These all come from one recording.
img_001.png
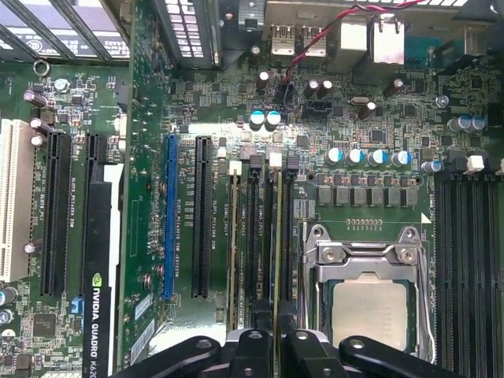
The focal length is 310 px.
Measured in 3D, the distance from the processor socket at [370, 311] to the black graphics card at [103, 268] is 0.14 meters.
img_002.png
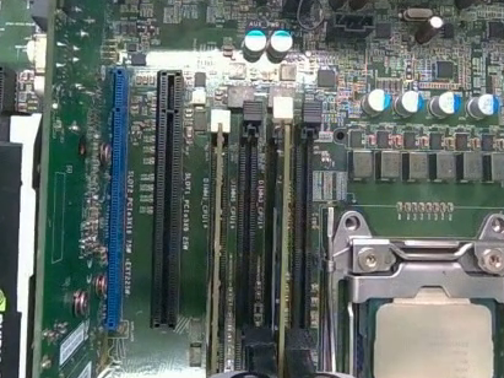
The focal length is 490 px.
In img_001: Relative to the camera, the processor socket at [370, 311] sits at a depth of 0.17 meters.
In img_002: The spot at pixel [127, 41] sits 0.18 meters from the camera.
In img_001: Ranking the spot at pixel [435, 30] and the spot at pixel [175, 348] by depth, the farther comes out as the spot at pixel [435, 30].
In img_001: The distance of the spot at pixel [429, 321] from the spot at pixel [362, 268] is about 0.05 meters.
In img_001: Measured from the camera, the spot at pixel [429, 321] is 0.18 meters away.
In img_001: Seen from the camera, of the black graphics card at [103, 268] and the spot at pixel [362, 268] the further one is the spot at pixel [362, 268].
